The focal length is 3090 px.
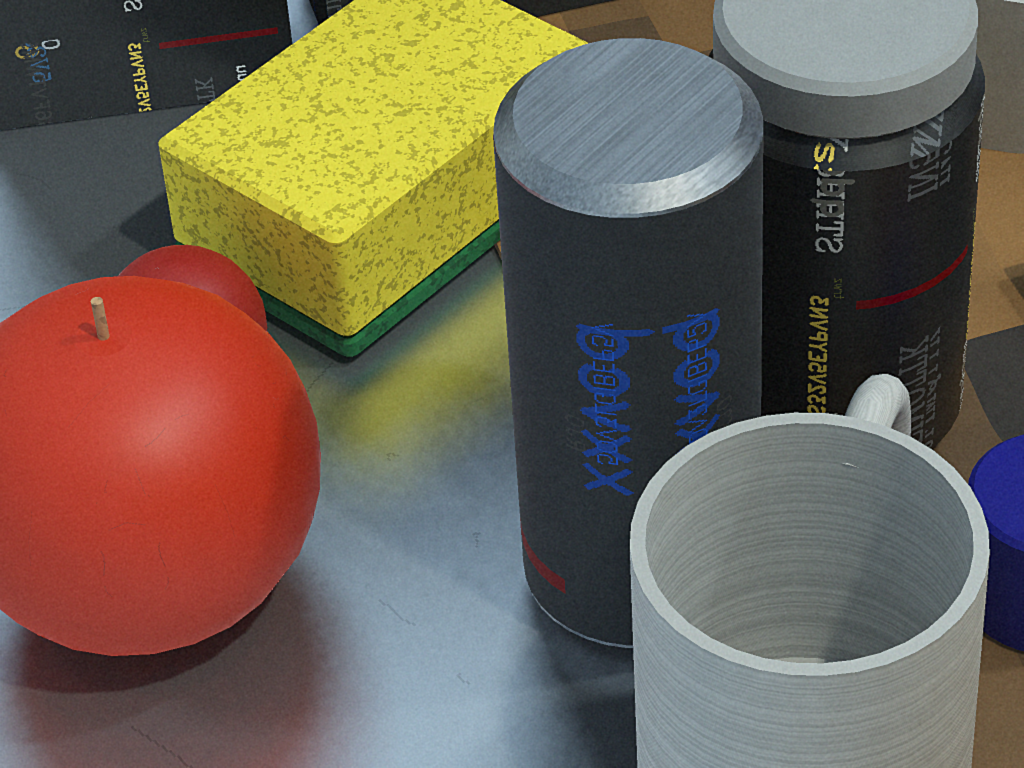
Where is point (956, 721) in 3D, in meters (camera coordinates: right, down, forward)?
(0.087, 0.066, 0.605)

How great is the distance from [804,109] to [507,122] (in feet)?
0.227

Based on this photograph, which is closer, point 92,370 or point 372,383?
point 92,370

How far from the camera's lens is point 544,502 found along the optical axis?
656 millimetres

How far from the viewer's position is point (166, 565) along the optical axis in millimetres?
643

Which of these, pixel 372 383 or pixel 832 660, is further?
pixel 372 383

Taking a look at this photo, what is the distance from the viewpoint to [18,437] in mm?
641

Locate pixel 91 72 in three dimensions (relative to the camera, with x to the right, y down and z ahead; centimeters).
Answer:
(-11.1, -8.2, 81.5)

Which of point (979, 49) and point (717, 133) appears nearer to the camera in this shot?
point (717, 133)

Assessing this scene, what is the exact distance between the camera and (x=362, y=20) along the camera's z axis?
782 millimetres

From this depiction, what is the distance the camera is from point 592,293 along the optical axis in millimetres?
603

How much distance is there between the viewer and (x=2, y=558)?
0.648 m

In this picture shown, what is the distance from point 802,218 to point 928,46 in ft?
0.148

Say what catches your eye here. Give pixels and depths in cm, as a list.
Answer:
- jar (863, 195): 64.6 cm
- mug (809, 587): 65.4 cm

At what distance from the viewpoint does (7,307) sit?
2.541 feet

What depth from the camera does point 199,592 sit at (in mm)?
651

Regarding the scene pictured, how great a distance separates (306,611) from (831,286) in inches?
5.50

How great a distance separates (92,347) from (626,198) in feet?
0.423
